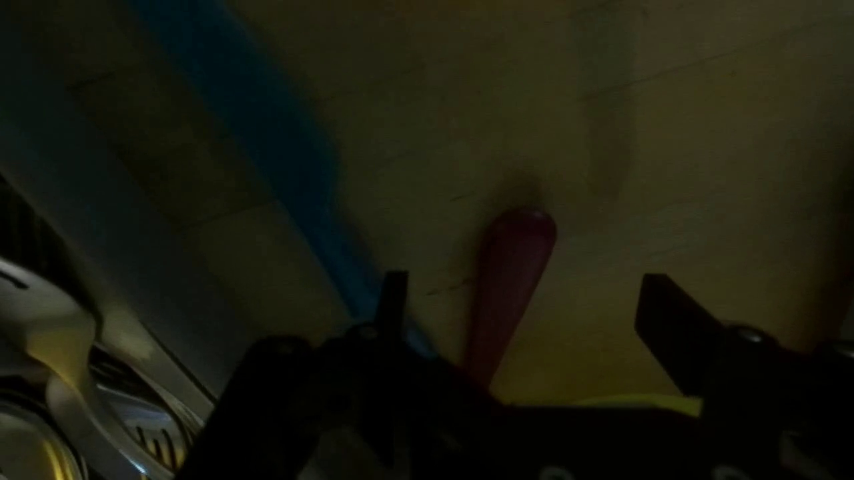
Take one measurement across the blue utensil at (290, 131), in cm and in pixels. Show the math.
Real size: about 2.3 cm
Edges: (251, 160), (313, 116)
Size in pixels = sqrt((313 - 251)^2 + (160 - 116)^2) = 76 px
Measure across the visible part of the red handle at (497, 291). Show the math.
Real size: about 2.2 cm
Edges: (473, 281), (527, 305)
Size in pixels = sqrt((527 - 473)^2 + (305 - 281)^2) = 59 px
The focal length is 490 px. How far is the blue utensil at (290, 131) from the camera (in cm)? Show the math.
Distance from the camera = focal length * real size / size in pixels = 490 * 2.3 / 76 = 14.8 cm
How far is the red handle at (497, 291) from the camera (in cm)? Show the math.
Distance from the camera = focal length * real size / size in pixels = 490 * 2.2 / 59 = 18.3 cm
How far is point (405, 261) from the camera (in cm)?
16.8
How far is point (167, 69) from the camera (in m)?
0.125
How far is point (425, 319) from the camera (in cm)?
18.5
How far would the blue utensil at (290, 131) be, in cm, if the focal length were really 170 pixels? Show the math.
Distance from the camera = focal length * real size / size in pixels = 170 * 2.3 / 76 = 5.1 cm
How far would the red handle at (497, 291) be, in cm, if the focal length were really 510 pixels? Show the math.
Distance from the camera = focal length * real size / size in pixels = 510 * 2.2 / 59 = 19.0 cm
